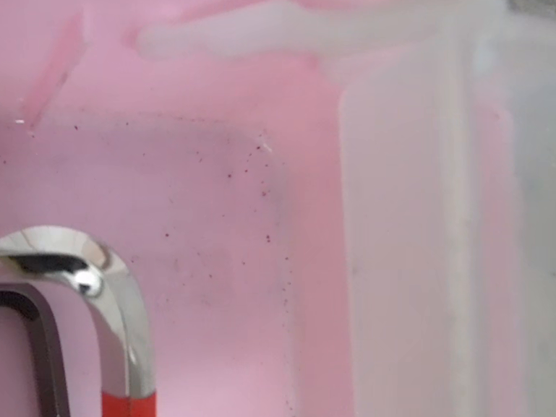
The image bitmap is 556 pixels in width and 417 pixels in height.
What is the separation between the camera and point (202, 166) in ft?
0.53

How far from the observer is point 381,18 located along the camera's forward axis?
0.09 m

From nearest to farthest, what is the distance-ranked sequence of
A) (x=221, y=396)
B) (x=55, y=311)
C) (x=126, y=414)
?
(x=126, y=414) < (x=55, y=311) < (x=221, y=396)

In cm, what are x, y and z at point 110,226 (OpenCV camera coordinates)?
(-5.0, 0.5, 13.9)

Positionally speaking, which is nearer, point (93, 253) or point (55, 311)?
point (93, 253)

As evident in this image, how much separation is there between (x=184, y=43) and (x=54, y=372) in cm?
8.6

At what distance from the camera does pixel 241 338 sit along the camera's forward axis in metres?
0.17

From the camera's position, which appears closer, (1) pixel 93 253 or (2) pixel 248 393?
(1) pixel 93 253

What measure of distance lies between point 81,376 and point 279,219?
0.283 ft

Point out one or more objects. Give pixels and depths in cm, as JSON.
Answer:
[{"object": "black hex key", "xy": [50, 379], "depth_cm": 11.9}]

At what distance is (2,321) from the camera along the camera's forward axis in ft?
0.38

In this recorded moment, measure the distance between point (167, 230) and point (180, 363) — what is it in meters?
0.04

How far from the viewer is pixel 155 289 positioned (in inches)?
5.78

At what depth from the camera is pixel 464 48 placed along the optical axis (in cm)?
8.1

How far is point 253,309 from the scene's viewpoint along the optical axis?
0.558ft

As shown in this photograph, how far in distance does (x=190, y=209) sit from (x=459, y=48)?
0.10 meters

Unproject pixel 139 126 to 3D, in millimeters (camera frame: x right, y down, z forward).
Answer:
(-43, -24, 148)

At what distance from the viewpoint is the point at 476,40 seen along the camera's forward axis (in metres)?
0.08
